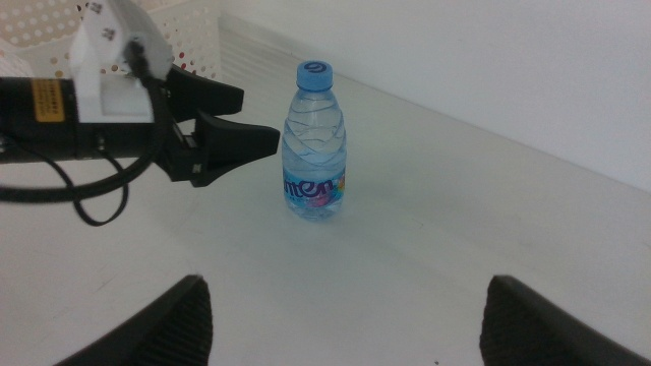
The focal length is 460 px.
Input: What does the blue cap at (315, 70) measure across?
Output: Something like 3 centimeters.
